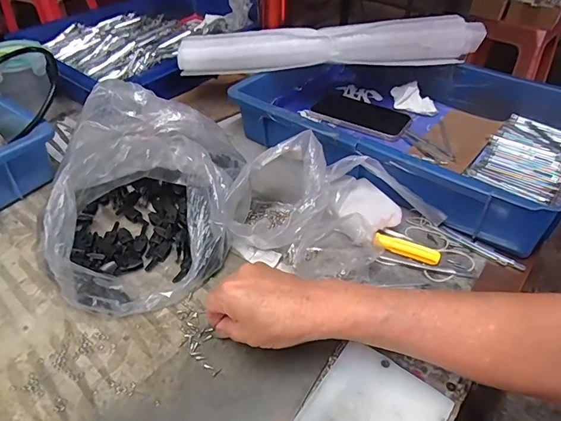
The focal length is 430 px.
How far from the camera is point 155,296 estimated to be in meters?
0.40

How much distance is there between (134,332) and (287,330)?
155 mm

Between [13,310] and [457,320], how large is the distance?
393mm

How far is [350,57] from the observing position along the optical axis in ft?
1.97

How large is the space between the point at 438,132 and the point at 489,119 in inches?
3.52

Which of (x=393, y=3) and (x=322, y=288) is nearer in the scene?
(x=322, y=288)

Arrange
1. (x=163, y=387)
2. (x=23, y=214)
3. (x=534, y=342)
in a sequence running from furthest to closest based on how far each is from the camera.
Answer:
1. (x=23, y=214)
2. (x=163, y=387)
3. (x=534, y=342)

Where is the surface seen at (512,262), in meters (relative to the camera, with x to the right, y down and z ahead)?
(0.238, 0.053, 0.438)

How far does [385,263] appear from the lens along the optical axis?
17.61 inches

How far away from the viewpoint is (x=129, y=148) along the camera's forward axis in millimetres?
431

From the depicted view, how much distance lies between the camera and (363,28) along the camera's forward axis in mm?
595

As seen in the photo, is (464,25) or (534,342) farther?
(464,25)

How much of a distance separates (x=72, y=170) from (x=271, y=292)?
219 millimetres

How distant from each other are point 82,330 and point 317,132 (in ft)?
1.06

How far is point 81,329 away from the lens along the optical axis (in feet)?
1.28

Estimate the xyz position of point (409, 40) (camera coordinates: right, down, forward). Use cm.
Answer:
(17.8, -23.5, 59.1)

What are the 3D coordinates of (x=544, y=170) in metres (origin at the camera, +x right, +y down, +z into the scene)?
(0.330, -0.050, 0.534)

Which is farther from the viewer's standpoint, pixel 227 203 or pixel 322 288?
pixel 227 203

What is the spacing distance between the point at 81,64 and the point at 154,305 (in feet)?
1.43

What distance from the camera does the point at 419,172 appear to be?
44.7cm

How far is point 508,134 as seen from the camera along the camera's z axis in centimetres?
58.0

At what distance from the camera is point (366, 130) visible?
609 mm

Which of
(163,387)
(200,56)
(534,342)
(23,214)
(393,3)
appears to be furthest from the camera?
(393,3)
